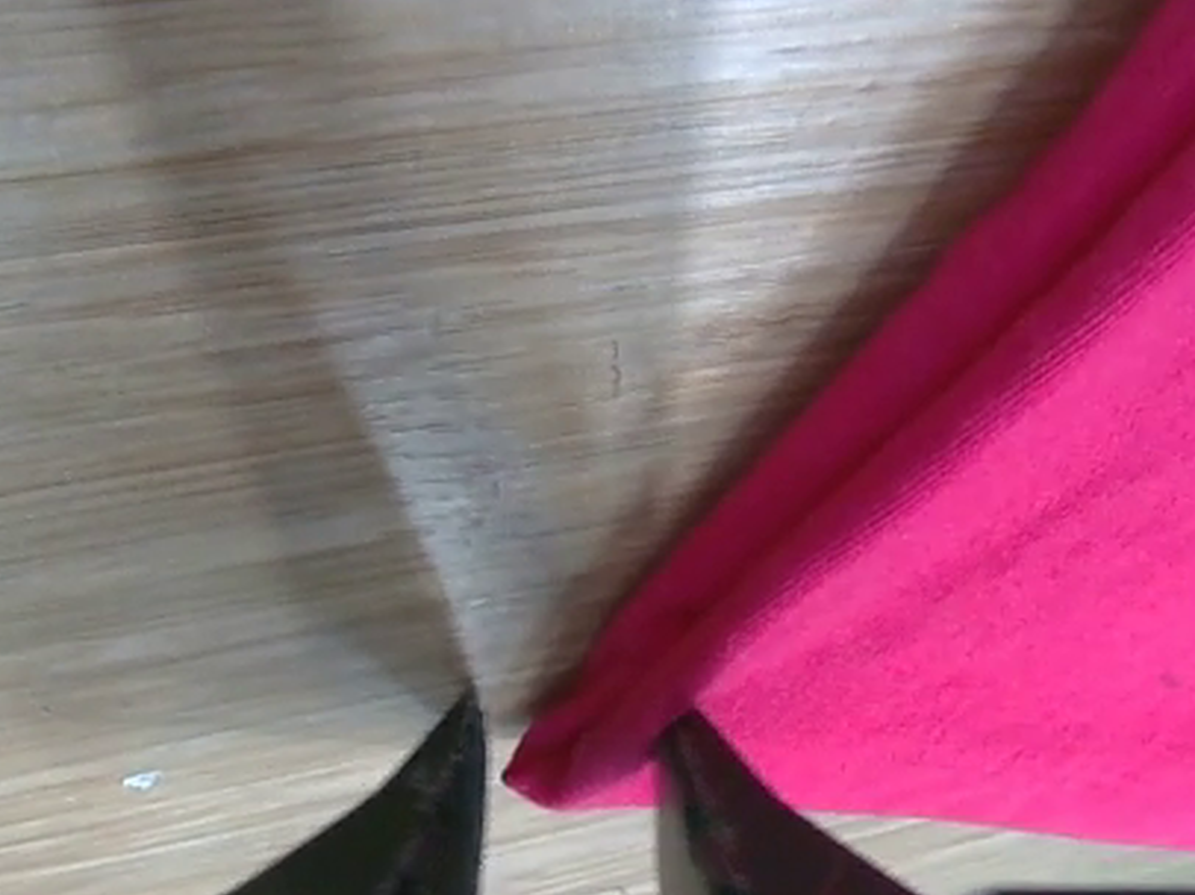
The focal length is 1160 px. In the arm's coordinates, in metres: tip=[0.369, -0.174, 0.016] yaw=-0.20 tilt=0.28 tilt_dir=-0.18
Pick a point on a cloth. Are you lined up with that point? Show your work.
Cloth: at (1146, 546)
Going straight down, the gripper lands at: (577, 722)
Offset right in the picture ≈ 0.073 m
Offset up in the picture ≈ 0.018 m
Picture right, in the arm's axes = (cos(yaw), sin(yaw)) = (cos(-0.20), sin(-0.20)) = (0.980, -0.199)
Picture up, in the arm's axes = (-sin(yaw), cos(yaw)) = (0.199, 0.980)
Move = offset right × picture right + offset up × picture up = 0.073 × (0.980, -0.199) + 0.018 × (0.199, 0.980) = (0.075, 0.003) m
Goal = tip + move = (0.369, -0.174) + (0.075, 0.003) = (0.444, -0.171) m
Distance to move = √(0.075² + 0.003²) = 0.075 m
Lined up (within 0.02 m)? 0.075 ≥ 0.02, so no
